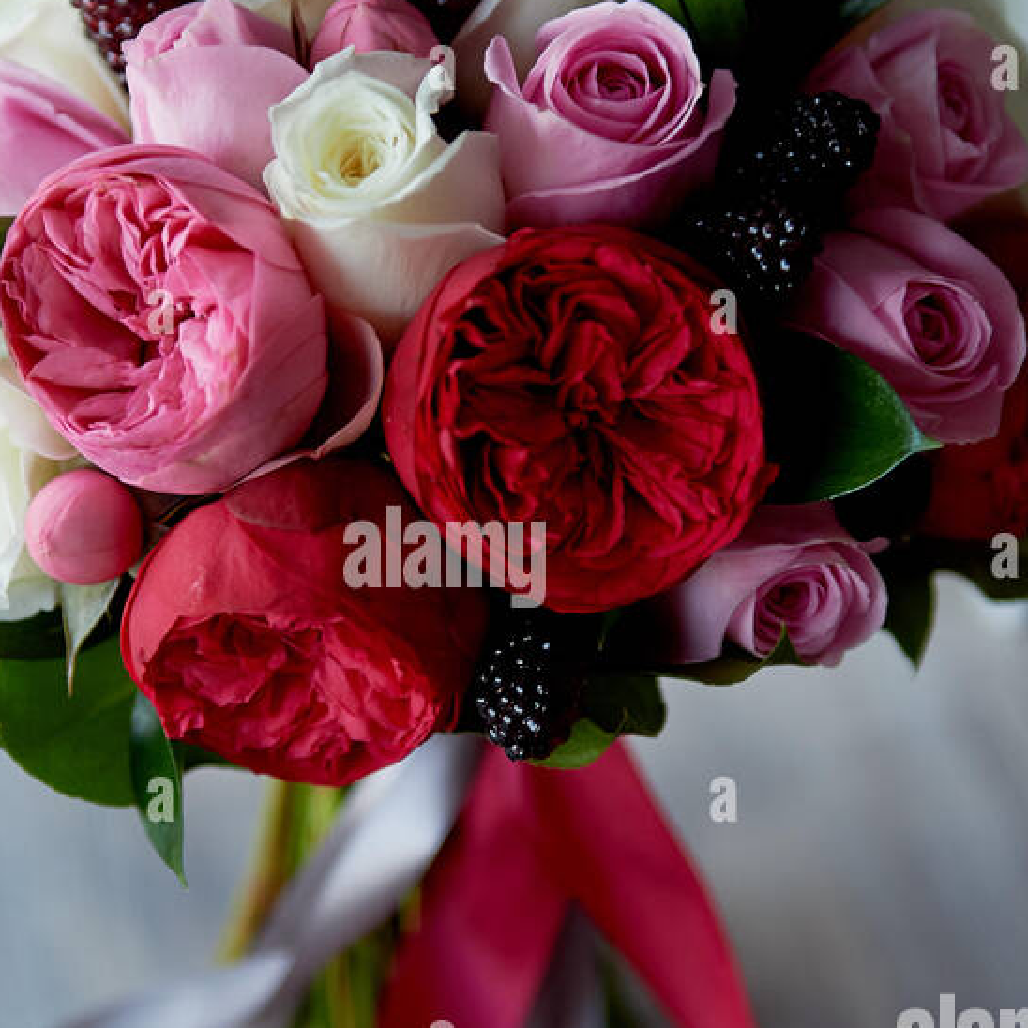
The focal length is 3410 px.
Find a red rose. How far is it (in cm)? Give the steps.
Location: (580, 409)
Endpoints: (436, 289), (734, 537)
Size in the image = sqrt((734 - 436)^2 + (537 - 289)^2) = 388 px
Actual size: about 7.1 cm
Distance from the camera = focal length * actual size / size in the image = 3410 * 7.1 / 388 = 62.4 cm
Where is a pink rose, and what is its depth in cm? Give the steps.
Location: (162, 317)
Endpoints: (62, 171), (267, 464)
Size in the image = sqrt((267 - 62)^2 + (464 - 171)^2) = 358 px
Actual size: about 6.5 cm
Distance from the camera = focal length * actual size / size in the image = 3410 * 6.5 / 358 = 61.9 cm
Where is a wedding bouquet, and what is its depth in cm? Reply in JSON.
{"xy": [434, 276], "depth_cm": 63.7}
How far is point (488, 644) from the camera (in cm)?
66.5
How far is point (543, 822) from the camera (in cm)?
82.7
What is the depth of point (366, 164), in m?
0.628
